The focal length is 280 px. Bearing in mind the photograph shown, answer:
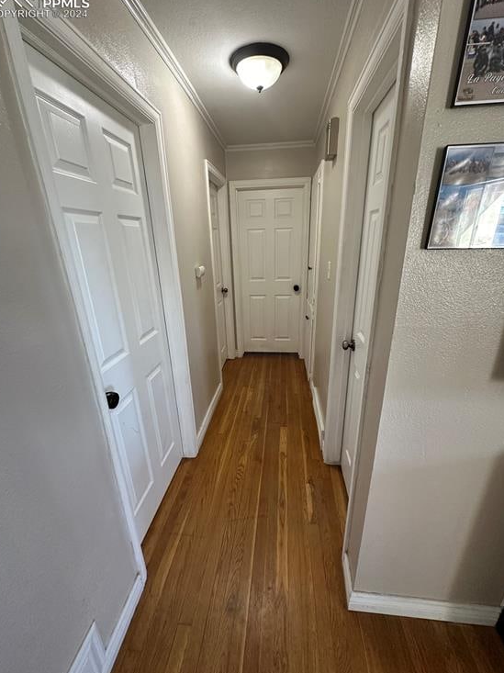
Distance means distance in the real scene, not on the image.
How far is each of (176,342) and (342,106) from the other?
5.33 ft

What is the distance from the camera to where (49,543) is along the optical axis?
0.72 metres

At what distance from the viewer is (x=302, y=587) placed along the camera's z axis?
121 cm

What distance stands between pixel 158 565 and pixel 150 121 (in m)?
2.13

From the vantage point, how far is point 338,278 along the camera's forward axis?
5.16 ft

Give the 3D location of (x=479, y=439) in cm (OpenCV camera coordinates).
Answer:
(70, 32, 86)

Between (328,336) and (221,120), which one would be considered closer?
(328,336)

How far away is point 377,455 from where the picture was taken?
3.00 ft

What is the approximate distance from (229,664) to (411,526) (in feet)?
2.73

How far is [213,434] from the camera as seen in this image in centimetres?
220

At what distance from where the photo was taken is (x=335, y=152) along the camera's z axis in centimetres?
170

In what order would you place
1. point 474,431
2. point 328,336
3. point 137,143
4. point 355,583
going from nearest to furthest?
1. point 474,431
2. point 355,583
3. point 137,143
4. point 328,336

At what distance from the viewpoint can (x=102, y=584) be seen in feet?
3.15

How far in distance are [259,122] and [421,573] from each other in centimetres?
306

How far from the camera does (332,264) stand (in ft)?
5.94

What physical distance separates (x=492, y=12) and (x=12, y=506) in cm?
145

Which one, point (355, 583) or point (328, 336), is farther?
point (328, 336)

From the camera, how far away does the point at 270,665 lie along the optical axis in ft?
3.24

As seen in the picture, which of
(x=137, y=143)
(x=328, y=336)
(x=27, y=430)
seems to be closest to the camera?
(x=27, y=430)

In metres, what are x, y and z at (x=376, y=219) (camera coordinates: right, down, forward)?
(0.54, -0.50, 1.22)

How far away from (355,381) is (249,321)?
7.20ft

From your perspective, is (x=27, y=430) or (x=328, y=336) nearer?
(x=27, y=430)

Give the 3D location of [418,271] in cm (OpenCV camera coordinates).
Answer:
(43, -17, 73)
